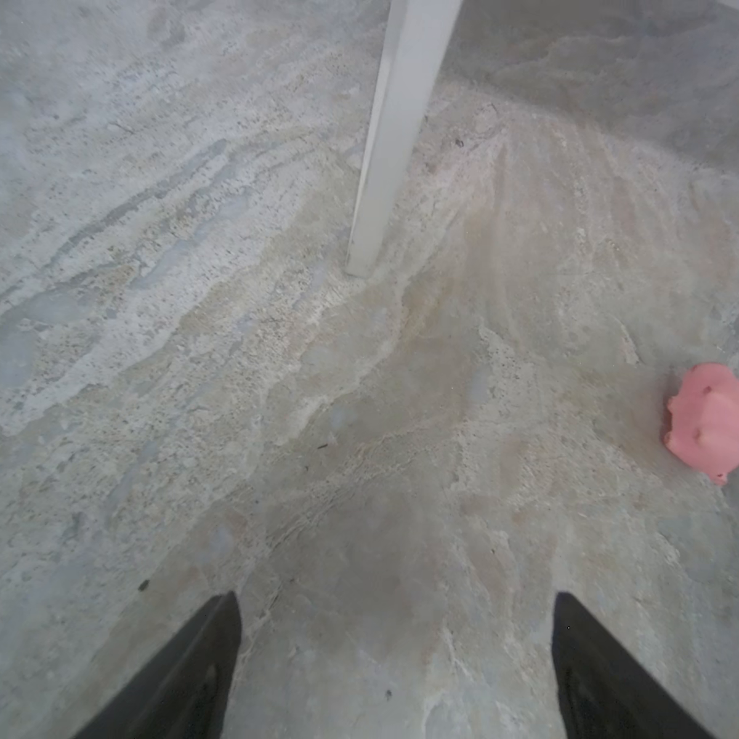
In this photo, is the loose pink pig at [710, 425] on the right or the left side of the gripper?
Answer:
right
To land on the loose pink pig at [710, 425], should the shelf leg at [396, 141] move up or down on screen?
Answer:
down
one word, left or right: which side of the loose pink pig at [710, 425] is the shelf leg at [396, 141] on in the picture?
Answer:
left
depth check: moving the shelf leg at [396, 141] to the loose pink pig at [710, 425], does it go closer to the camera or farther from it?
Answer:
farther
